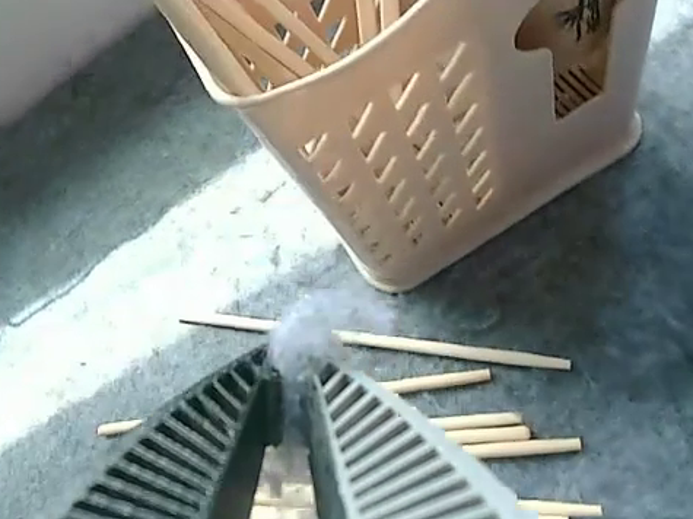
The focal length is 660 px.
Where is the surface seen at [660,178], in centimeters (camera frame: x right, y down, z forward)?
(13.3, -3.5, 29.0)

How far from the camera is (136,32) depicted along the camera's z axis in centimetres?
44.6

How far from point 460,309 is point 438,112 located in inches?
4.33

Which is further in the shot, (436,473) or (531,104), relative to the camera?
(531,104)

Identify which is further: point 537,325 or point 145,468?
point 537,325

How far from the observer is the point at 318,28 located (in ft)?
0.819

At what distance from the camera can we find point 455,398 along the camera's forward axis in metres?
0.280

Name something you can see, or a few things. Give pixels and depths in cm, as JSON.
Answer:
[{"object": "basket", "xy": [467, 152], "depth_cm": 23.9}]

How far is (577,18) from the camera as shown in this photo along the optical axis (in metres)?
0.215

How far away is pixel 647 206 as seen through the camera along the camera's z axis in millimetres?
287

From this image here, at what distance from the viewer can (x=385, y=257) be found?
0.917ft

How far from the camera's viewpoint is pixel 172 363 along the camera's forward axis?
1.087ft

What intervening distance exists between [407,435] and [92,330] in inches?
11.61

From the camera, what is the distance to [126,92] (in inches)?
16.74

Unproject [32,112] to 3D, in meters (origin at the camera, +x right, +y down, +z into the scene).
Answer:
(-0.219, -0.103, 0.449)

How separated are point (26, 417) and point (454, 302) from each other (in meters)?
0.236

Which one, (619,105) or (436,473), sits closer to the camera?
(436,473)

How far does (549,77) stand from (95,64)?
1.102 ft
